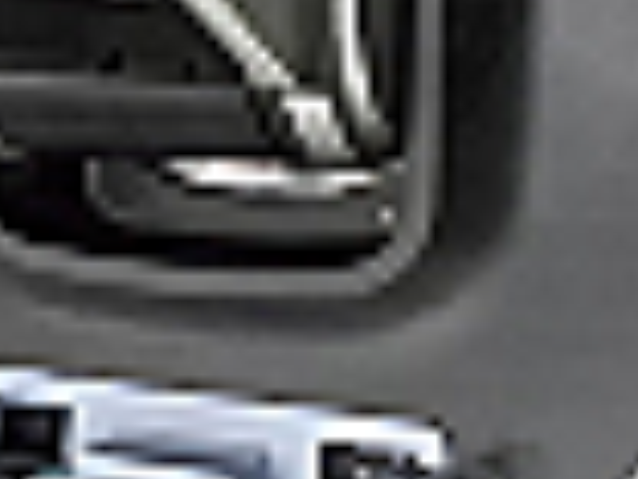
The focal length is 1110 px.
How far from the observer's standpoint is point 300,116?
36.7 cm

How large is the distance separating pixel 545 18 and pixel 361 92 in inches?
3.28

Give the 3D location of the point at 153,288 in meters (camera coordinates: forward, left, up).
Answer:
(0.438, 0.063, -0.018)

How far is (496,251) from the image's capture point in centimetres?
40.3

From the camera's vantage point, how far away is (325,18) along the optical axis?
35.4cm

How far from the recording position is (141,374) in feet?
1.556

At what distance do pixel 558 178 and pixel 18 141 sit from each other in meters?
0.205

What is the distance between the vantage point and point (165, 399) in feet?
1.515

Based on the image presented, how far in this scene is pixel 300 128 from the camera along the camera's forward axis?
37.0 centimetres

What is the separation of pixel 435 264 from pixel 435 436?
6.3 cm

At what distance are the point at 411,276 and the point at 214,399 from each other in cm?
9.7

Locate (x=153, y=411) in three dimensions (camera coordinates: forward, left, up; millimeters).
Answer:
(464, 66, -69)

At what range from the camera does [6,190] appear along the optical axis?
0.491 meters

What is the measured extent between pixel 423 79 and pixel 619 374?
4.88 inches

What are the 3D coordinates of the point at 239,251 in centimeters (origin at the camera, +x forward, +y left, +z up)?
(46.4, 3.2, -0.5)

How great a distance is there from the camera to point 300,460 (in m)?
0.431

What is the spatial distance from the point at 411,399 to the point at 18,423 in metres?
0.184

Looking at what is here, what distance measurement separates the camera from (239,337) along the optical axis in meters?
0.451
